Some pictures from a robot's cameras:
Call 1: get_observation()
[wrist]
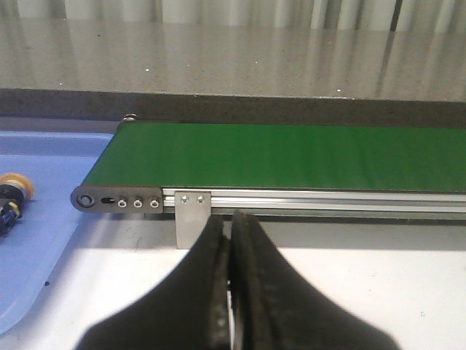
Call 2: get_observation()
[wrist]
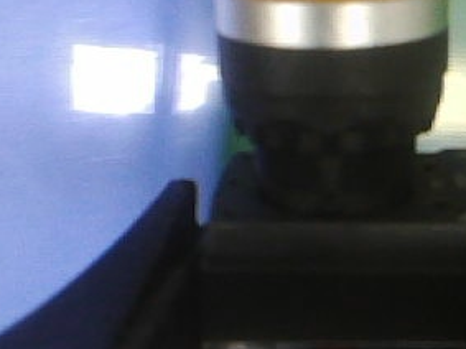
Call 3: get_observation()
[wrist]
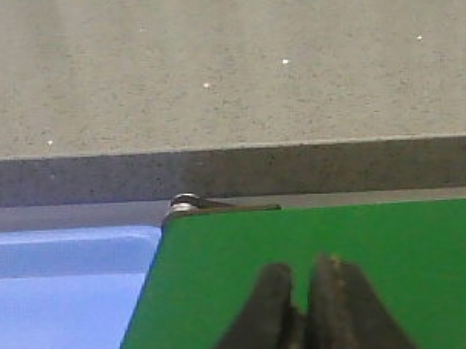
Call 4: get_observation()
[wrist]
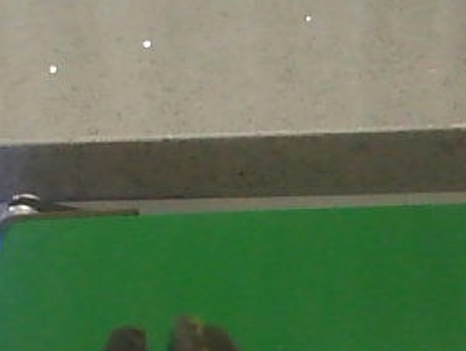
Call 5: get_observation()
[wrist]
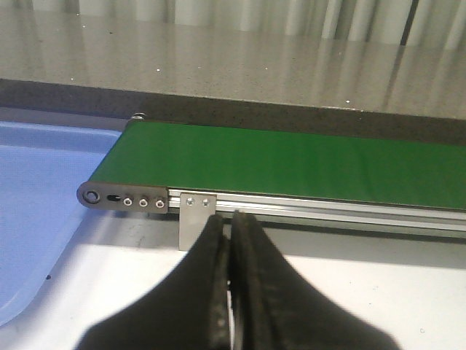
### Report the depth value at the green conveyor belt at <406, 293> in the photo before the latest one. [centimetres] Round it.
42 centimeters.

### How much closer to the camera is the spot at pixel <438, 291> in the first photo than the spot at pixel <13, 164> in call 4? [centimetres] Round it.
20 centimeters.

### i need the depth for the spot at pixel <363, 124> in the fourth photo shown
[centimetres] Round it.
52 centimeters.

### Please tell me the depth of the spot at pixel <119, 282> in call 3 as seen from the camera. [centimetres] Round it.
57 centimeters.

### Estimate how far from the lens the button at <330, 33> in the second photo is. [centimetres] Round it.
9 centimeters.

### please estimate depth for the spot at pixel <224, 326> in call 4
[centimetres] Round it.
40 centimeters.

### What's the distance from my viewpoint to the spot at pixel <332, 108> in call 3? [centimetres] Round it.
57 centimeters.

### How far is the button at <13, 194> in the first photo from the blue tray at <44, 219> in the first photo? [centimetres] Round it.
4 centimeters.

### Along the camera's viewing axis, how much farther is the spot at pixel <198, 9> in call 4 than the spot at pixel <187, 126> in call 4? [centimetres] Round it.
19 centimeters.

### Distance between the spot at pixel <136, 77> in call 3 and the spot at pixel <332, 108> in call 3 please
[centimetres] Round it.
20 centimeters.

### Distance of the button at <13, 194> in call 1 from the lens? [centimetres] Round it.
38 centimeters.

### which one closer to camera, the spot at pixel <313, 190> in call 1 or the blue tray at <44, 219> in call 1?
The spot at pixel <313, 190> in call 1.

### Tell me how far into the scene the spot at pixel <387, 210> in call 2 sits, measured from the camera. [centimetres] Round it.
10 centimeters.

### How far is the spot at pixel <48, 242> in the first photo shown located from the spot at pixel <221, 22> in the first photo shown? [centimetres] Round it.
87 centimeters.

